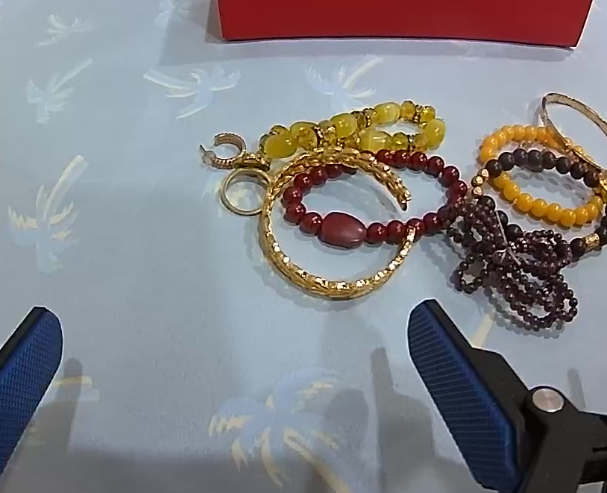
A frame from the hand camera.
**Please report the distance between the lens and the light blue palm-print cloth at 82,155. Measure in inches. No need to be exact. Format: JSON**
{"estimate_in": 7}

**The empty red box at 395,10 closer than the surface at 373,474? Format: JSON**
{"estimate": false}

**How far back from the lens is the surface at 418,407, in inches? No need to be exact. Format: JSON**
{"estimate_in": 5}

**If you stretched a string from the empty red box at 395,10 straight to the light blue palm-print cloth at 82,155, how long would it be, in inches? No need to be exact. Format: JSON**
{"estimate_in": 7}

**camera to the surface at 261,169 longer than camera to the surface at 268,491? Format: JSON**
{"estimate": true}

